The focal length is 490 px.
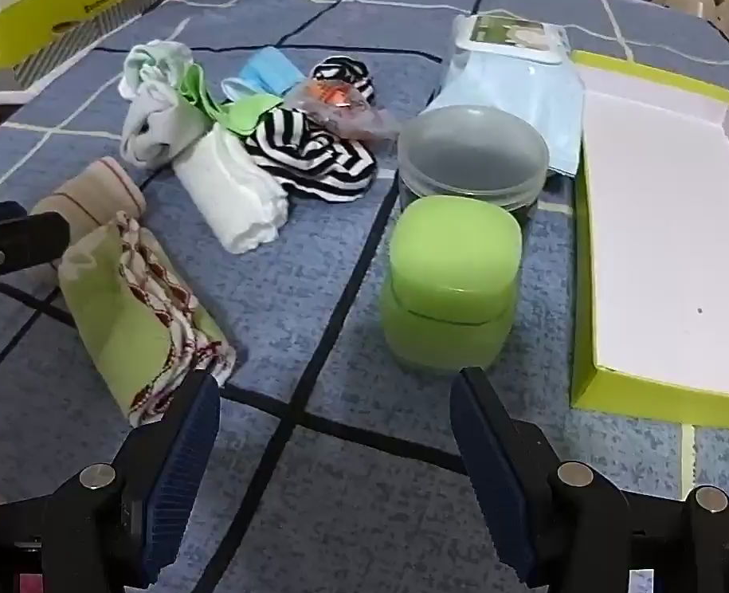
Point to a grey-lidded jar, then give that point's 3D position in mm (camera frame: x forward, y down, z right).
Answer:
(473, 161), at (209, -59, 49)

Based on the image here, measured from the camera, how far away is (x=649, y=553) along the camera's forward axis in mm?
66

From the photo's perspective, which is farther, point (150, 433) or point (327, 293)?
point (327, 293)

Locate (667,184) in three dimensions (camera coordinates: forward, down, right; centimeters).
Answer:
(27.4, -6.9, 20.2)

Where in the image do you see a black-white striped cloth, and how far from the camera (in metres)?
(310,161), 0.255 metres

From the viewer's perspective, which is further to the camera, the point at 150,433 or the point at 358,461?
the point at 358,461

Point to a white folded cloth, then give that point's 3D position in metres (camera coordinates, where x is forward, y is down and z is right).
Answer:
(238,197), at (0.257, -0.054, -0.069)

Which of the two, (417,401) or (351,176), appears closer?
(417,401)

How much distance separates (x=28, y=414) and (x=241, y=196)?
0.163 meters

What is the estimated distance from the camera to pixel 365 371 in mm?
213

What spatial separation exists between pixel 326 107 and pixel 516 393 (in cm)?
19.3

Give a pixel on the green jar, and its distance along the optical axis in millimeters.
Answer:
[449, 284], 164 millimeters

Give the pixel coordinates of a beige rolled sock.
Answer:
(95, 193)

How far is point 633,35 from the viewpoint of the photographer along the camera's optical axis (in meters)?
0.434

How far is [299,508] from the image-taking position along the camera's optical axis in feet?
0.569

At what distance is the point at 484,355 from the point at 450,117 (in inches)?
4.64

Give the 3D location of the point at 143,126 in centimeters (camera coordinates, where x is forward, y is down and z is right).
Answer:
(27.1, -10.5, -13.8)

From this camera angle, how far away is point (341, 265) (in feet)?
0.820

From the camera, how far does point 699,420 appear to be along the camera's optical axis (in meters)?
0.175

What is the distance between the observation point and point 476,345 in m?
0.181

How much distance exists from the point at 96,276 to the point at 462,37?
0.248 meters

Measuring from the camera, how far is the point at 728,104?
0.302 m
